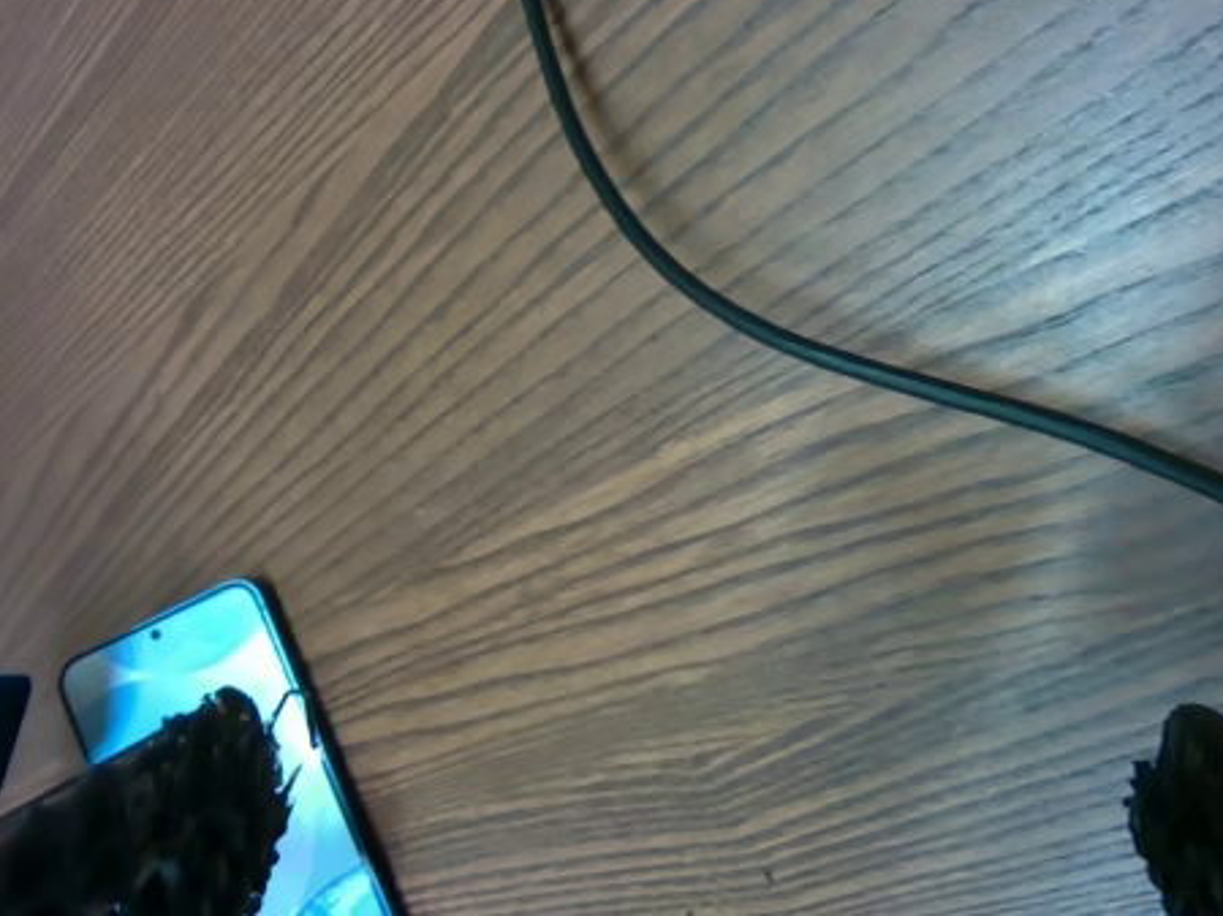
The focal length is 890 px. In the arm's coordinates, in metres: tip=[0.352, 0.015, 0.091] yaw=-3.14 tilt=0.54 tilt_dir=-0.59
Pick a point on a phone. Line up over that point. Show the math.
Phone: at (216, 642)
Spot straight below the gripper: (951, 529)
Error right in the picture ~ -0.246 m
Error up in the picture ~ -0.071 m
Picture right, in the arm's axes = (cos(yaw), sin(yaw)) = (cos(-3.14), sin(-3.14)) = (-1.000, -0.002)
Picture up, in the arm's axes = (-sin(yaw), cos(yaw)) = (0.002, -1.000)
Move = error right * picture right + error up * picture up = -0.246 * (-1.000, -0.002) + (-0.071) * (0.002, -1.000) = (0.246, 0.071) m
Goal = tip + move = (0.352, 0.015) + (0.246, 0.071) = (0.598, 0.086) m
Distance to move = sqrt(0.246**2 + 0.071**2) = 0.256 m
Lined up before moving (within 0.02 m)? 0.256 >= 0.02, so no
